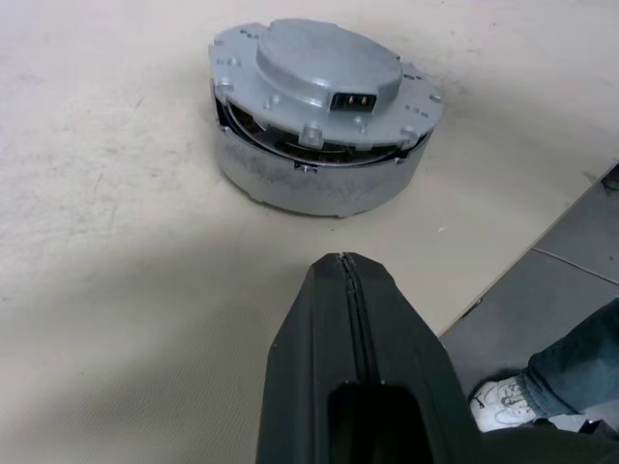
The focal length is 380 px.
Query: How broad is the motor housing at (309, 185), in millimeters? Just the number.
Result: 84
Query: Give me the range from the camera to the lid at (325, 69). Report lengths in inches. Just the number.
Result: 5.1
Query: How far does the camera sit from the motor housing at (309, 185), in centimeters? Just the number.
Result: 13.9
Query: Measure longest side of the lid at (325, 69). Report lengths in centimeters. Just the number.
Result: 9.0
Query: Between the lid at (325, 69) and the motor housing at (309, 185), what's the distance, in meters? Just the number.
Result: 0.040
